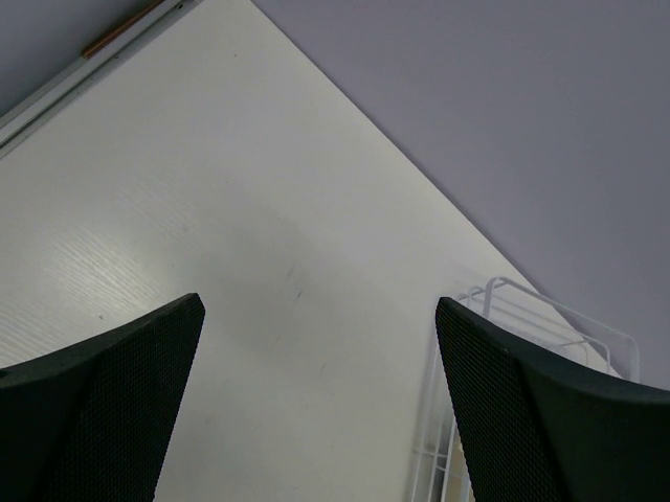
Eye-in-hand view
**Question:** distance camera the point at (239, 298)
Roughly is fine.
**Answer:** Roughly 17 inches.

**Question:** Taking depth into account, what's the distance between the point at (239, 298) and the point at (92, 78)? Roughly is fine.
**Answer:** Roughly 10 inches.

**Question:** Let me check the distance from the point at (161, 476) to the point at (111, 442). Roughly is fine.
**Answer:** Roughly 13 inches.

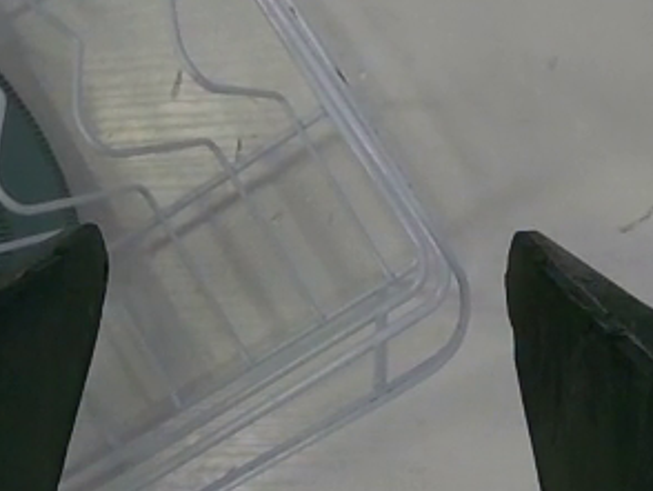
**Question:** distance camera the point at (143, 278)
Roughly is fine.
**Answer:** Roughly 14 inches.

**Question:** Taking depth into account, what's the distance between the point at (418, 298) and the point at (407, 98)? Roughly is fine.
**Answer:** Roughly 3 inches.

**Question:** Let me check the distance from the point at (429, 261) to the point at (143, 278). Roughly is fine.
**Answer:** Roughly 4 inches.

